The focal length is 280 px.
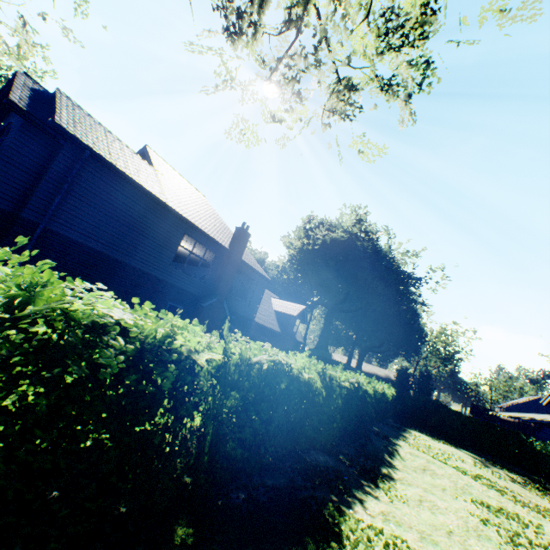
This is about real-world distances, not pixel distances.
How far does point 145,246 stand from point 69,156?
4.52m

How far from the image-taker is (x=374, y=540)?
4.67 meters

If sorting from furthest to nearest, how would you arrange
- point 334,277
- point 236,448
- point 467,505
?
point 334,277 > point 467,505 > point 236,448

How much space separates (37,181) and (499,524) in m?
18.7

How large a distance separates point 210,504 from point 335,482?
11.9ft

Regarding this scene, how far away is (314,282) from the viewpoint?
56812mm

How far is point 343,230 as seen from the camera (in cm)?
4903

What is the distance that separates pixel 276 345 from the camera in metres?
25.3

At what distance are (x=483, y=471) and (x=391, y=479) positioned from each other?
10040 mm

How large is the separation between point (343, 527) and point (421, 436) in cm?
1715

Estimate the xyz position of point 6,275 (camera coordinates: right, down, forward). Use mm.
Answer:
(-2296, 4, 2352)

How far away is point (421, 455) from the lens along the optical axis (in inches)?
487

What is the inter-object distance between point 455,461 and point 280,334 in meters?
14.4

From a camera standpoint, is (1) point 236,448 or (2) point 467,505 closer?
(1) point 236,448

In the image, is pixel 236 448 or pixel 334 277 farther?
pixel 334 277

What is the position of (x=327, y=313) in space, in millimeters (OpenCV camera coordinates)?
(11219, 8118, 58375)

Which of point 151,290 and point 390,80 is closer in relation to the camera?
point 390,80

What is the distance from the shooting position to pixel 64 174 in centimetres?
1023

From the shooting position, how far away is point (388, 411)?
2097cm

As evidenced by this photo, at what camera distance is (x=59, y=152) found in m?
10.1

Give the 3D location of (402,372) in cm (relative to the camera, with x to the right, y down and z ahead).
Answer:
(1588, 1214, 3422)

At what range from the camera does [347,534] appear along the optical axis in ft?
14.7

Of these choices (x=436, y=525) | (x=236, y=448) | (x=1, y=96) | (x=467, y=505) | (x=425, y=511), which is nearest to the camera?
(x=236, y=448)
